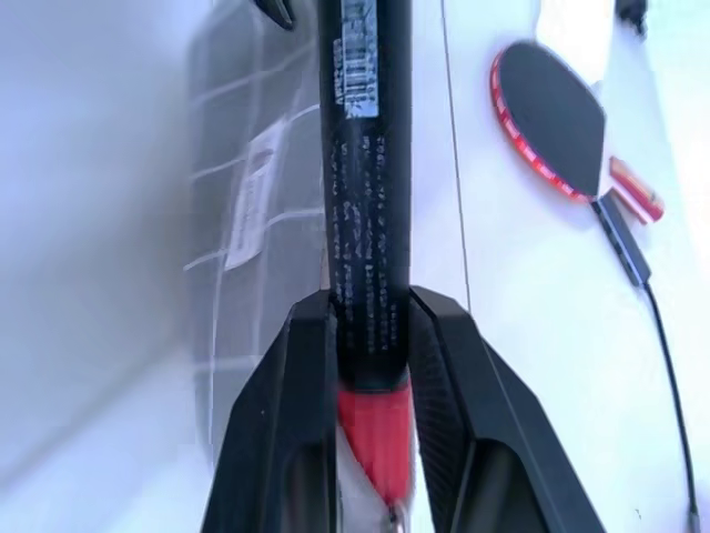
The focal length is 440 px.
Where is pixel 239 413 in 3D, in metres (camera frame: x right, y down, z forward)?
(-0.016, 0.022, 0.064)

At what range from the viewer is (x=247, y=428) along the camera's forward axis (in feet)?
0.202

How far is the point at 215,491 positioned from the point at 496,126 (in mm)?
363

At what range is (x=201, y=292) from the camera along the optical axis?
205 millimetres

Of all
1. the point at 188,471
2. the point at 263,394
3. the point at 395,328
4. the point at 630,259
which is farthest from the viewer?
the point at 630,259

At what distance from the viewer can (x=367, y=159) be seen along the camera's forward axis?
0.081 metres

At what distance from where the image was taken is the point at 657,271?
0.444 meters

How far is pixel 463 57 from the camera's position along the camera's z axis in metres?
0.356

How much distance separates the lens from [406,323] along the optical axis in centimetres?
9.2

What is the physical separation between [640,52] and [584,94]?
236mm

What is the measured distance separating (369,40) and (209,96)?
181 millimetres

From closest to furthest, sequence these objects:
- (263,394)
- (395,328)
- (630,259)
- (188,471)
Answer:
(263,394) < (395,328) < (188,471) < (630,259)

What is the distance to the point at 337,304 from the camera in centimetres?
9.1

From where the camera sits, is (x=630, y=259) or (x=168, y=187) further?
(x=630, y=259)

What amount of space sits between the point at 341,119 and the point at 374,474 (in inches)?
3.00

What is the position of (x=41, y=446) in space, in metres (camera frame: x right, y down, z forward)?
(-0.117, 0.068, 0.162)

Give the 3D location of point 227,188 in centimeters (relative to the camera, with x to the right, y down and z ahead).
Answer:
(-6.3, -4.0, 22.3)

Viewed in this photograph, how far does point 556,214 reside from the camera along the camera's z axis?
373 mm

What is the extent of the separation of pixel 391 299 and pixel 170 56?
20.6cm

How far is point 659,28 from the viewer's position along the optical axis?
23.61 inches

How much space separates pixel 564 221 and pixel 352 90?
13.87 inches

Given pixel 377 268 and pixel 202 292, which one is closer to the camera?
pixel 377 268

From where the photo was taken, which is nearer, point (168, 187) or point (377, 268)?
point (377, 268)
